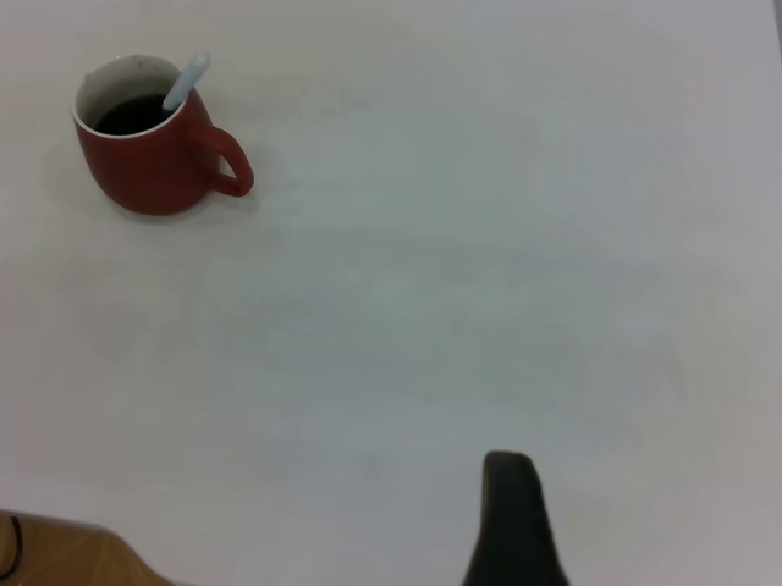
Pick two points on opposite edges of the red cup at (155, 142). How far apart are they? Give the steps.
Real span ≈ 9.6 cm
Edge pixels: (100, 186), (203, 105)
Apparent span = √((203 - 100)² + (186 - 105)²) = 131 px
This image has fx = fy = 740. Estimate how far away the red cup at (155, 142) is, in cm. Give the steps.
Distance from the camera = focal length · real span / apparent span = 740 · 9.6 / 131 = 54.2 cm
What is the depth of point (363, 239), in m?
0.557
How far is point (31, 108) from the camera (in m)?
0.618
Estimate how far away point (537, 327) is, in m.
0.522
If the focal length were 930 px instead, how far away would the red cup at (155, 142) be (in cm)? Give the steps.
Distance from the camera = focal length · real span / apparent span = 930 · 9.6 / 131 = 68.2 cm
